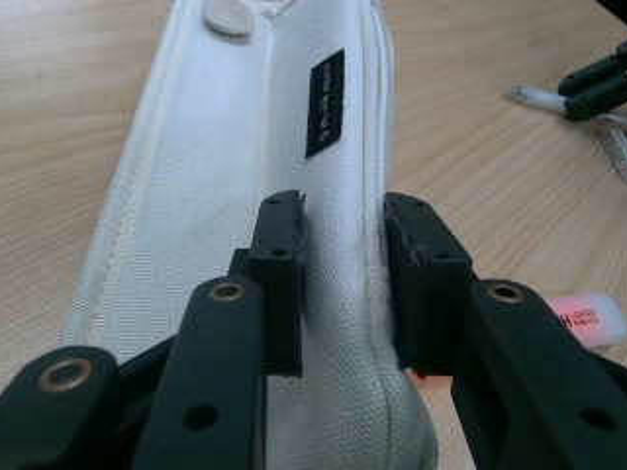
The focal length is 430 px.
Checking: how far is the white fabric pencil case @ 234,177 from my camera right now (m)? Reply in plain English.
About 0.190 metres.
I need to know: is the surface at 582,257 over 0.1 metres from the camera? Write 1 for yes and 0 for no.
1
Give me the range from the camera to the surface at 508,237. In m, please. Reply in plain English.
Estimated at 0.231 metres.
